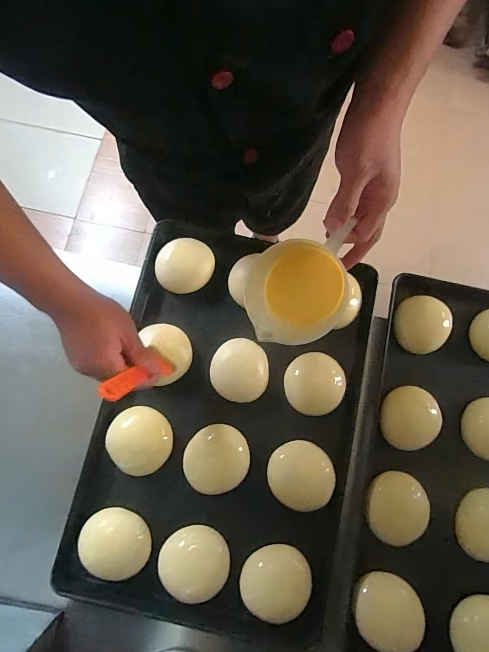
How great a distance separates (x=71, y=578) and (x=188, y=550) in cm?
16.8

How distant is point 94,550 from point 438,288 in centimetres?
71.7

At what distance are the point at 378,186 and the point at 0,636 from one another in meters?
0.692

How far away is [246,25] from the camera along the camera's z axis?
0.800ft

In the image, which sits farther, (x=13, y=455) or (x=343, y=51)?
(x=13, y=455)

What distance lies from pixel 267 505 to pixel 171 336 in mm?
304

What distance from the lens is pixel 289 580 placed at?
1.673 feet

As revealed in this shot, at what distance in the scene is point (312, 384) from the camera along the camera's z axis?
0.571 meters

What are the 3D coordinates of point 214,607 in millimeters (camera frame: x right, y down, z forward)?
(-44, 415, 507)

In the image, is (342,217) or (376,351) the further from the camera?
(376,351)

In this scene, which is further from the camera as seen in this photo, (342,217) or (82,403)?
(82,403)

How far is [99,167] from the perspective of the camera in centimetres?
148.8

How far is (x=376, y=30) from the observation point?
0.921 feet

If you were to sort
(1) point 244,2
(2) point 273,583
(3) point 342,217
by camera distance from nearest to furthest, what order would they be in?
1. (1) point 244,2
2. (3) point 342,217
3. (2) point 273,583

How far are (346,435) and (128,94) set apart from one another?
51.7 centimetres

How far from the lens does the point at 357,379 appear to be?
56.7 centimetres

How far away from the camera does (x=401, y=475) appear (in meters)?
0.543

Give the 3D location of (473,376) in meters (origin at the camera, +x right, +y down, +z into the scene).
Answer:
(0.383, 0.086, 0.580)

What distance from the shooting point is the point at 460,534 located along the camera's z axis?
0.539 metres

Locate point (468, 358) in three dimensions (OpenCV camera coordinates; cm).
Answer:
(38.1, 5.7, 58.9)

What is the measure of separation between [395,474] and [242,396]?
270 millimetres

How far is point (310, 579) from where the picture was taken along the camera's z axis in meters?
0.508

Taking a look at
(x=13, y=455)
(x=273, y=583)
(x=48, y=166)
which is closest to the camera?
(x=273, y=583)
